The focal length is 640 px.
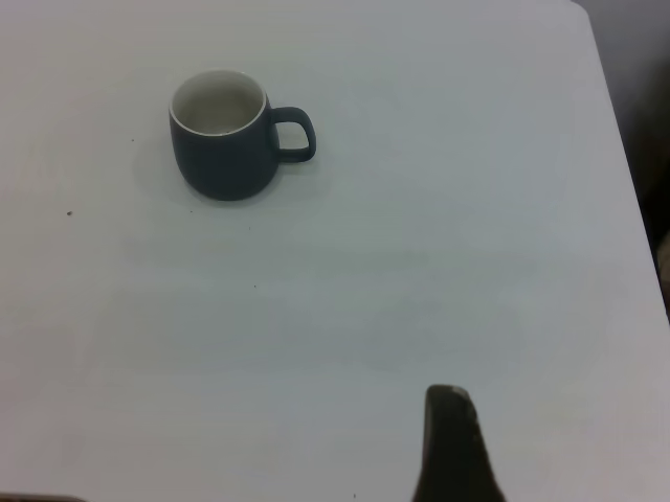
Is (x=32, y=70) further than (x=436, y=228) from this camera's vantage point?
Yes

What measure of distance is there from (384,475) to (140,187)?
0.329 meters

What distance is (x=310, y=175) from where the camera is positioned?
589 mm

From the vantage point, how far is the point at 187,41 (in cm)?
68.1

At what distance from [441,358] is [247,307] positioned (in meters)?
0.159

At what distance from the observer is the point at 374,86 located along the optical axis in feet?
2.131

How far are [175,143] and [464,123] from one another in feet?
0.908

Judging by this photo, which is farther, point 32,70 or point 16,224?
point 32,70

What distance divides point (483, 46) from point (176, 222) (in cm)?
37.4

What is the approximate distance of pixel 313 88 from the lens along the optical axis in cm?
64.7

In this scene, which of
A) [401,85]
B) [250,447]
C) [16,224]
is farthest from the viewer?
[401,85]

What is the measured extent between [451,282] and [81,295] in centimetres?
30.4

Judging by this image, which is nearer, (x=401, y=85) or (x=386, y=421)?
(x=386, y=421)

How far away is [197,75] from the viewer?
1.793ft

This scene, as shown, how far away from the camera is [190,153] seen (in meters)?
0.532

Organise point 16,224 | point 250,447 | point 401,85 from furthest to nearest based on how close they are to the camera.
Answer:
point 401,85
point 16,224
point 250,447

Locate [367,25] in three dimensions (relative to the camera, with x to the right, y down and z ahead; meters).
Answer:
(0.042, -0.252, 0.697)

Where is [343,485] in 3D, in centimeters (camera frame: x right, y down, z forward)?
(1.0, 16.0, 44.5)

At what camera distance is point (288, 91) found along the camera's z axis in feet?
2.117

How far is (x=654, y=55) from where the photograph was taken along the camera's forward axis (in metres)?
0.831

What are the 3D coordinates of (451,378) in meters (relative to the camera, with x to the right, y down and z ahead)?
(0.093, 0.093, 0.487)

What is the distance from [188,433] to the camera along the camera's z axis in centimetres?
46.4

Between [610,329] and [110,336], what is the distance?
39.5cm
